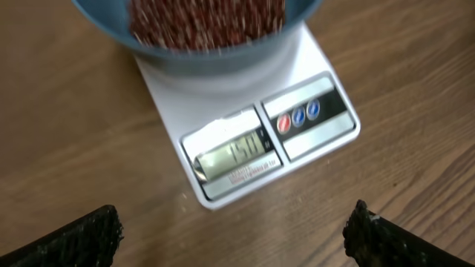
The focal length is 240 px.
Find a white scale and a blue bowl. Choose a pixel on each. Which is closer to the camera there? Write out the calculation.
White scale: at (257, 119), depth ≈ 20.1 cm
Blue bowl: at (106, 12), depth ≈ 16.6 cm
Depths: 16.6 < 20.1
Answer: blue bowl
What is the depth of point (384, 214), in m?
0.204
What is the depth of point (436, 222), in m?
0.204
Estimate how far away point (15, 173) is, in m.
0.203
